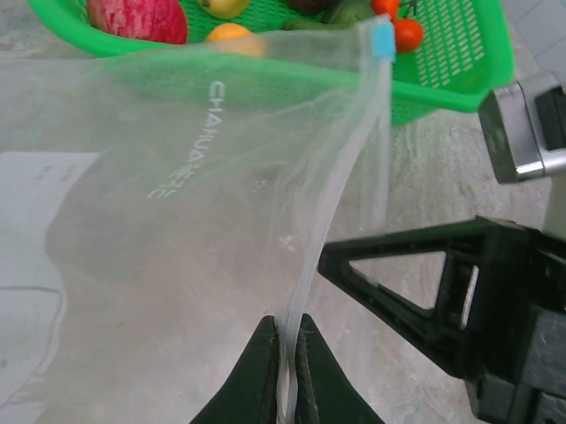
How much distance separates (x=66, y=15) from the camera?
20.0 cm

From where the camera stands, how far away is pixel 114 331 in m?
0.24

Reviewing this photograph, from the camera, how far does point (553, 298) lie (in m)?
0.12

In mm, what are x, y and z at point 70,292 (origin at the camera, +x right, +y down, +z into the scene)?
(-151, 56, 244)

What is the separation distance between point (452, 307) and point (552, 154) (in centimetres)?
7.1

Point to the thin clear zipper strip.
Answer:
[332, 203]

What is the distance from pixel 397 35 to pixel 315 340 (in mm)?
377

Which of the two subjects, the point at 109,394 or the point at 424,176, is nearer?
the point at 109,394

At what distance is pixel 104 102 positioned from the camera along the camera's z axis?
0.29 metres

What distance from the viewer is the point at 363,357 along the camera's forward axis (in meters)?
0.29

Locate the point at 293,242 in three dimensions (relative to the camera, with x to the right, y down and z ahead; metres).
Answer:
(0.010, 0.025, 0.302)

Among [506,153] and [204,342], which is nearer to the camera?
[506,153]

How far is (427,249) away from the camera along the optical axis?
150mm

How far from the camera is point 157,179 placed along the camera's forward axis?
285 millimetres

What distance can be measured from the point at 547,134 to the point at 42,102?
332 mm

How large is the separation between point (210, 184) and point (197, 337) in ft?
0.41

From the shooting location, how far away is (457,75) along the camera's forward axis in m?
0.34

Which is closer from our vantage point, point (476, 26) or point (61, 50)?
point (61, 50)
